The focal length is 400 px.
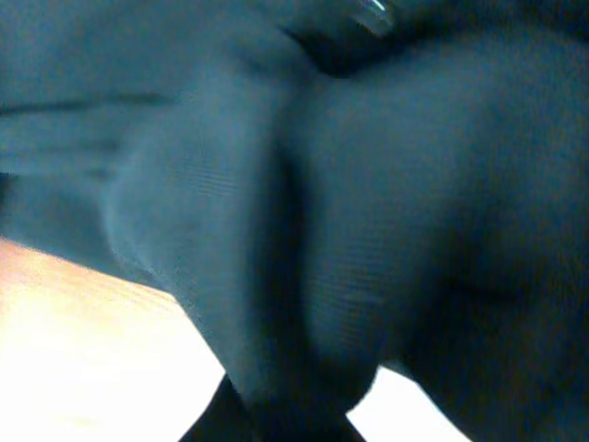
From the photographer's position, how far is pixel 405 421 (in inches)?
5.83

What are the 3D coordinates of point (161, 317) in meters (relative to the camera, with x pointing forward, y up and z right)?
(0.212, -0.052, -0.072)

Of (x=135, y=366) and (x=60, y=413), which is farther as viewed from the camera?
(x=60, y=413)

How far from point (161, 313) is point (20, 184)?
0.158 meters

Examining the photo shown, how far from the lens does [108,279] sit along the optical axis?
236 millimetres

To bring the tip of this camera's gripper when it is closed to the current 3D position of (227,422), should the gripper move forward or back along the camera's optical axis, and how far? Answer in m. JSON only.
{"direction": "back", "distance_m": 0.038}

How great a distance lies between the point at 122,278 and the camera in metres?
0.227

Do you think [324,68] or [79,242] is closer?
[324,68]

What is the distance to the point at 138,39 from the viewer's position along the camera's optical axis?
0.222m

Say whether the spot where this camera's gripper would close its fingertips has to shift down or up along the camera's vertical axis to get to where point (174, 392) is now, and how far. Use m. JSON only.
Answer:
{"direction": "down", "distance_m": 0.056}

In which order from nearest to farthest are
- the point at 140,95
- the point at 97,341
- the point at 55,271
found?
the point at 140,95 < the point at 97,341 < the point at 55,271

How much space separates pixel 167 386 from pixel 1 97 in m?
0.254

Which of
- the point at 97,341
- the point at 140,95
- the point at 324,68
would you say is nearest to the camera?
the point at 324,68

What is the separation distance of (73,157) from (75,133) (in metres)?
0.016

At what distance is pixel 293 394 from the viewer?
2.55 inches

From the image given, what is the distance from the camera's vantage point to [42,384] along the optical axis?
0.271m

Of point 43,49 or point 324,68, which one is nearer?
point 324,68

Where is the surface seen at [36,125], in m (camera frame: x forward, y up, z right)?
(0.265, 0.066, -0.179)

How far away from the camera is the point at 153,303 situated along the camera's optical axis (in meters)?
0.216

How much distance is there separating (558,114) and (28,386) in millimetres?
353

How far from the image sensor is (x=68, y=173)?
0.249 metres

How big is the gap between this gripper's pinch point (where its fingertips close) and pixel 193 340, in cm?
11.9

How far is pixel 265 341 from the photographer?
88mm

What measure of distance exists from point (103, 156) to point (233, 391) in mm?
208

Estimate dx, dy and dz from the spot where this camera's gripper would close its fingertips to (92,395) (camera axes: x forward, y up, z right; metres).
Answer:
(0.148, -0.076, -0.122)

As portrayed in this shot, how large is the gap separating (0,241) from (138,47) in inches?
8.01

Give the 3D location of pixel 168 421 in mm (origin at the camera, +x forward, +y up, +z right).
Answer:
(209, -108, -67)
